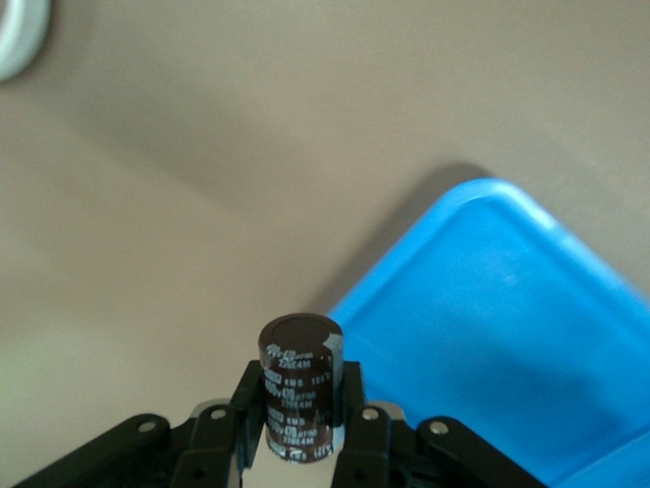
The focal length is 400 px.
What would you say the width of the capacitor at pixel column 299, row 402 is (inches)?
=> ~1.0 in
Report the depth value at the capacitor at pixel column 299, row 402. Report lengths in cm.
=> ~12.9 cm
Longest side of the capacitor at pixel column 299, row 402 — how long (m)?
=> ~0.052 m
